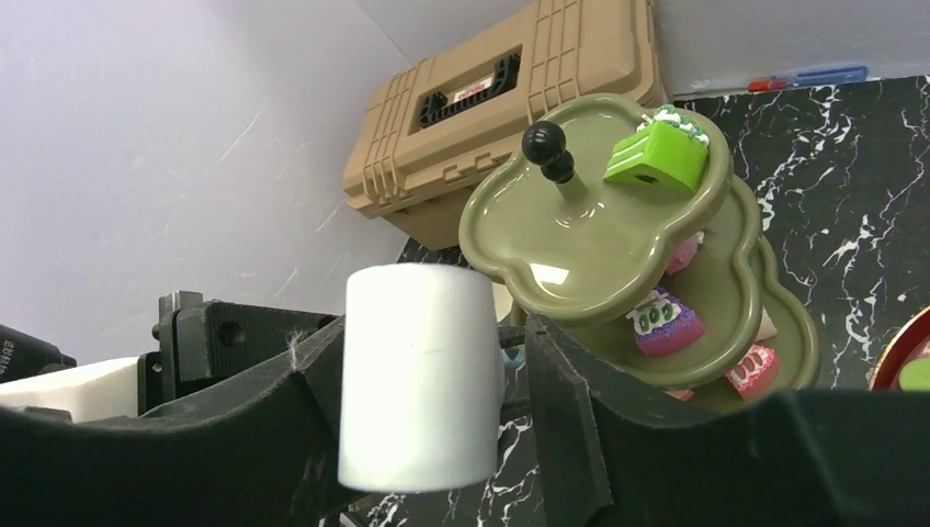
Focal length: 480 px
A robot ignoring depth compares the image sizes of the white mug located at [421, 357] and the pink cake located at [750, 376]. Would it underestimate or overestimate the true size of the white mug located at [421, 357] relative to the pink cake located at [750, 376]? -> Overestimate.
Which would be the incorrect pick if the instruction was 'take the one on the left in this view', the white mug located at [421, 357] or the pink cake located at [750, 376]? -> The pink cake.
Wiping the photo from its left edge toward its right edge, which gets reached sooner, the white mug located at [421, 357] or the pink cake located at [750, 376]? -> The white mug.
